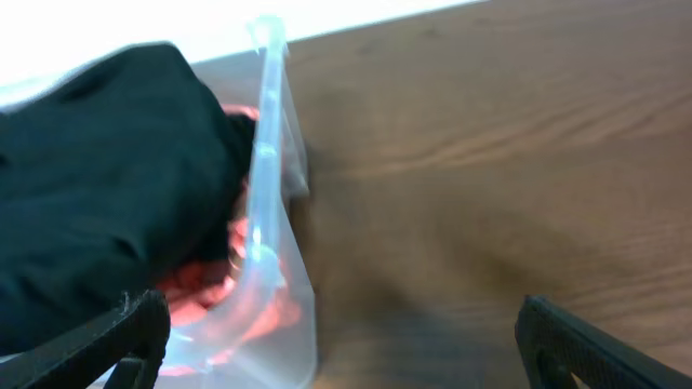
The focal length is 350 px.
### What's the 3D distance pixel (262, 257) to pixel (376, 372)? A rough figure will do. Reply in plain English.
distance from pixel (262, 257) to pixel (376, 372) is roughly 5 in

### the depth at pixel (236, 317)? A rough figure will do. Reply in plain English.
The depth of pixel (236, 317) is 5 in.

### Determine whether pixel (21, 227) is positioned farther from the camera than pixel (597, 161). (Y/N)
N

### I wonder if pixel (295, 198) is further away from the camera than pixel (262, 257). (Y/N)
Y

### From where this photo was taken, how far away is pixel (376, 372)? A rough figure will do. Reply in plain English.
Measured from the camera, pixel (376, 372) is 8 in away.

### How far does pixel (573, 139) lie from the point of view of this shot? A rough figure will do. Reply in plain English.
In camera coordinates, pixel (573, 139) has a depth of 12 in.

